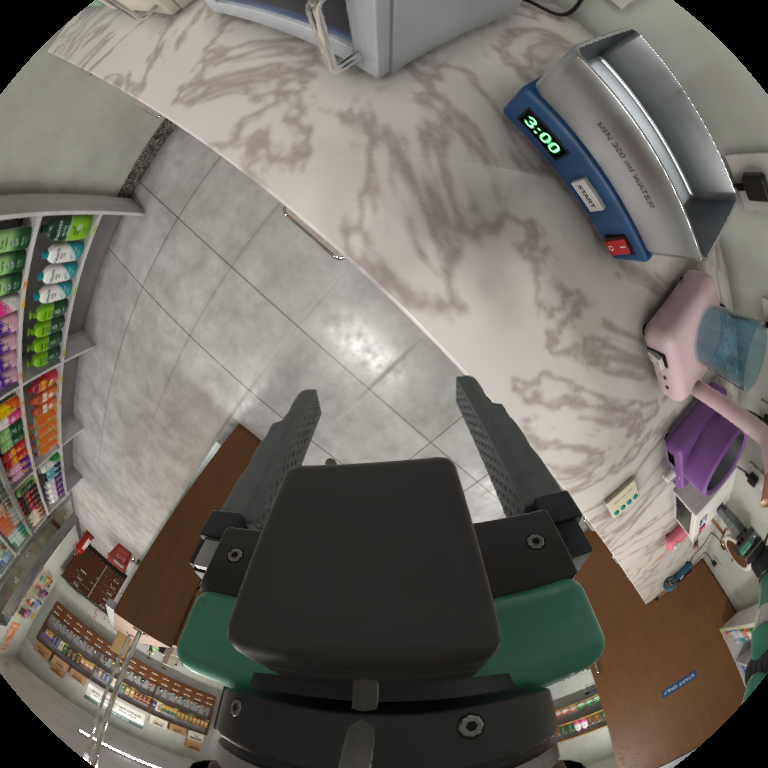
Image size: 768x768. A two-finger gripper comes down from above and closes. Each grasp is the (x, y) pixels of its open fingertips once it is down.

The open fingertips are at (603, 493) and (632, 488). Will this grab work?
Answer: No

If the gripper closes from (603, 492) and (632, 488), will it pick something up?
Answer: No

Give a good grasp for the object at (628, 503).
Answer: [[602, 508], [638, 481]]

